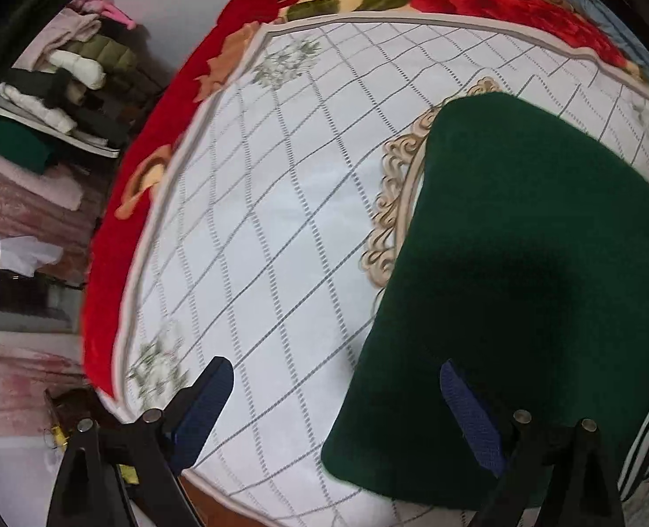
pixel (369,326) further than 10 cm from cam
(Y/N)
Y.

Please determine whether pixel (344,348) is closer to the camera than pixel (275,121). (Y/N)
Y.

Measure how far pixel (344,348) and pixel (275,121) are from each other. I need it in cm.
Close to 25.7 cm.

